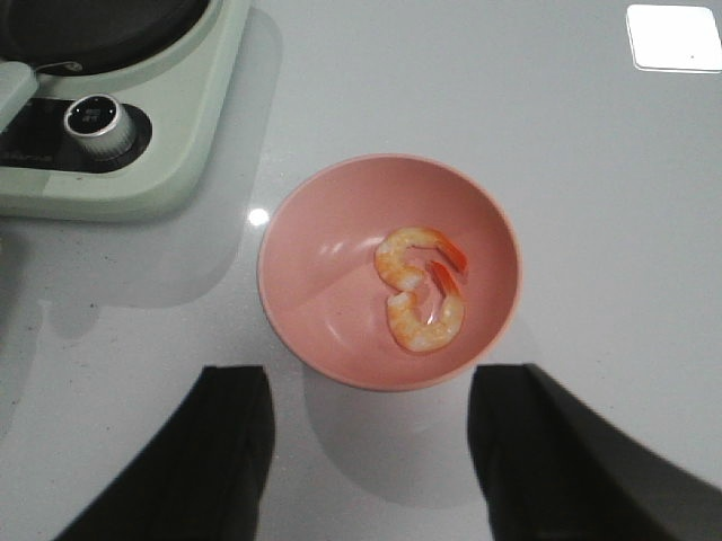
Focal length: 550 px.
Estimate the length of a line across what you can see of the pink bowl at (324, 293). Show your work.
Real span: about 13.3 cm
Edge pixels: (258, 272), (520, 272)
Span in pixels = 520 - 258 = 262 px
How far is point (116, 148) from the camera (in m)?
0.31
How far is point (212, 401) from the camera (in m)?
0.10
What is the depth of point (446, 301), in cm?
32.1
